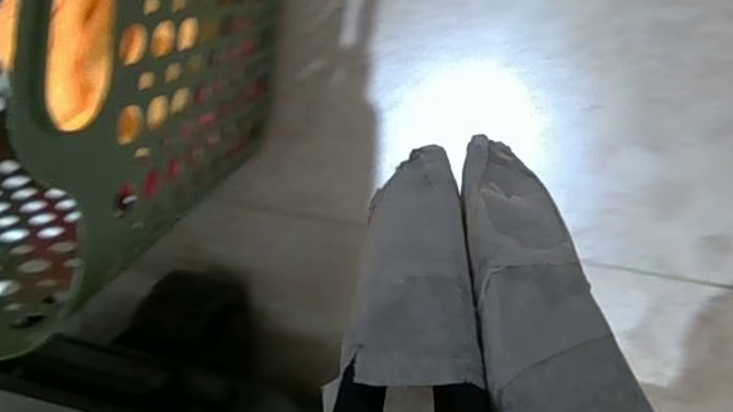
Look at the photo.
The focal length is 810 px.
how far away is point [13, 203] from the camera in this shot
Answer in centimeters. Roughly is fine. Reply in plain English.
Relative to the camera, point [13, 203] sits at a depth of 61 centimeters.
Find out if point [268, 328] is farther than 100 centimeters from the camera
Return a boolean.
false
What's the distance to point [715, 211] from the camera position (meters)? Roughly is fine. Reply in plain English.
The z-distance from the camera to point [715, 211] is 0.62 meters.
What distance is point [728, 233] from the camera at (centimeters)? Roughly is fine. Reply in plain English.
The depth of point [728, 233] is 62 centimeters.
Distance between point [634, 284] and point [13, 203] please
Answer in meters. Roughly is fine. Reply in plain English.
Point [634, 284] and point [13, 203] sit about 0.49 meters from each other.
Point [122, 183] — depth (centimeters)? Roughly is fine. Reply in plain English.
Seen from the camera, point [122, 183] lies at a depth of 43 centimeters.
